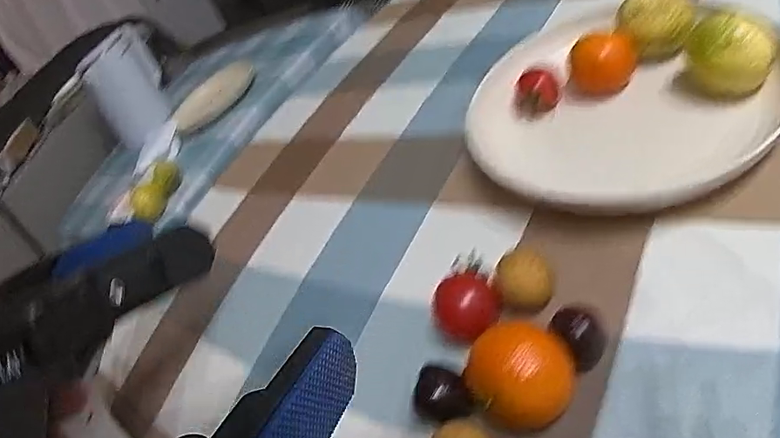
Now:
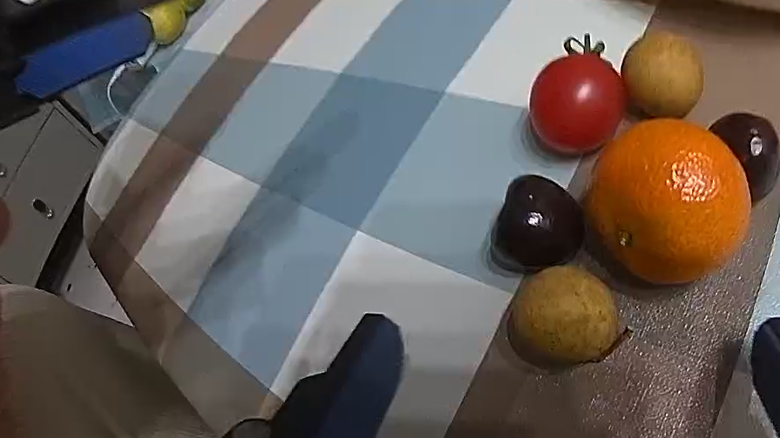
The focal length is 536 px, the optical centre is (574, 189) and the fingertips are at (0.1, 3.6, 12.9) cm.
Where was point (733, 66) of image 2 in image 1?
[583, 262]
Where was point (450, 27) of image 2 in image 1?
[381, 240]
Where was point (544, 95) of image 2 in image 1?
[440, 303]
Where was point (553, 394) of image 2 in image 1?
out of view
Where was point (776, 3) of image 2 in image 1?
[612, 209]
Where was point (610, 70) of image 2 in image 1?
[483, 283]
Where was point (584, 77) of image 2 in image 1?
[466, 290]
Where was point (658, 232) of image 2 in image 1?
[504, 399]
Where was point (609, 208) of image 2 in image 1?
[476, 384]
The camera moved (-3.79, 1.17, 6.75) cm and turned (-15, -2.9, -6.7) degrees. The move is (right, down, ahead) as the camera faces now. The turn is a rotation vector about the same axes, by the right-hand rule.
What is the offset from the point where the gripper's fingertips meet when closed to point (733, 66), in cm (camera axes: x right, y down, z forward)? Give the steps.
Match in image 1: (583, 262)
Lens distortion: small
Without the rotation = (583, 262) rotated by (15, 2.9, 6.7) degrees = (610, 123)
Shift in x = 610 − 733 = -123 px
Pixels from centre = 610 − 574 = 36 px
Depth = (focal length × move right − pixels from centre × move ahead) ÷ shift = (536 × (-3.79) − 36 × 6.75) ÷ (-123) = (-2031.44 − 243) ÷ (-123) = -2274.44 ÷ (-123) = 18.5 cm
Right of the camera ≈ 5.8 cm
Down from the camera ≈ -4.5 cm
From the fingertips = (right, down, depth) − fingertips = (5.8, -4.5, 18.5) − (0.1, 3.6, 12.9) = (5.7, -8.1, 5.6) cm
Between the fingers? no
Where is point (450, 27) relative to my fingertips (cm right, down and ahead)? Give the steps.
Match in image 1: (381, 240)
Lens distortion: too large to triangulate
Depth ≈ 22.5 cm
Right of the camera ≈ -5.5 cm
Down from the camera ≈ -7.2 cm
From the fingertips = (right, down, depth) − fingertips = (-5.5, -7.2, 22.5) − (0.1, 3.6, 12.9) = (-5.6, -10.8, 9.6) cm
Between the fingers? no
